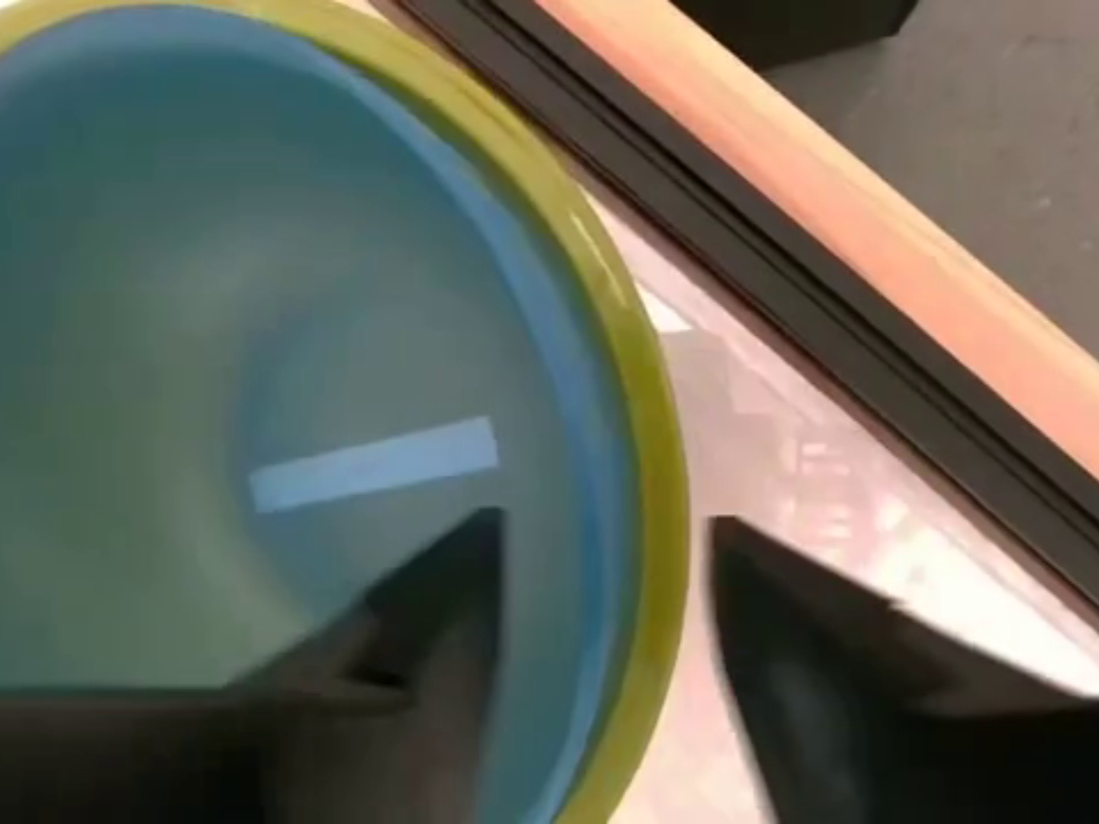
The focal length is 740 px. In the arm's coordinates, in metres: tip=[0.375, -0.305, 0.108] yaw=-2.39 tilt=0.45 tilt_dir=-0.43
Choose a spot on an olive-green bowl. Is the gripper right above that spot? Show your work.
Olive-green bowl: at (653, 493)
Where the gripper would land: (611, 536)
Gap right in the image ≈ 0.008 m
Gap up in the image ≈ 0.007 m
Image right, in the arm's axes = (cos(yaw), sin(yaw)) = (cos(-2.39), sin(-2.39)) = (-0.731, -0.683)
Image up, in the arm's axes = (-sin(yaw), cos(yaw)) = (0.683, -0.731)
Move = gap right · image right + gap up · image up = 0.008 · (-0.731, -0.683) + 0.007 · (0.683, -0.731) = (-0.001, -0.011) m
Target = tip + move = (0.375, -0.305) + (-0.001, -0.011) = (0.374, -0.316) m
Distance to move = √((-0.001)² + (-0.011)²) = 0.011 m
Lined up (within 0.02 m)? 0.011 < 0.02, so yes
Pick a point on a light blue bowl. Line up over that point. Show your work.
Light blue bowl: at (211, 390)
Where the gripper would land: (611, 536)
Gap right in the image ≈ -0.094 m
Gap up in the image ≈ 0.028 m
Image right, in the arm's axes = (cos(yaw), sin(yaw)) = (cos(-2.39), sin(-2.39)) = (-0.731, -0.683)
Image up, in the arm's axes = (-sin(yaw), cos(yaw)) = (0.683, -0.731)
Move = gap right · image right + gap up · image up = -0.094 · (-0.731, -0.683) + 0.028 · (0.683, -0.731) = (0.088, 0.044) m
Target = tip + move = (0.375, -0.305) + (0.088, 0.044) = (0.463, -0.261) m
Distance to move = √(0.088² + 0.044²) = 0.098 m
Already lined up (within 0.02 m)? 0.098 ≥ 0.02, so no
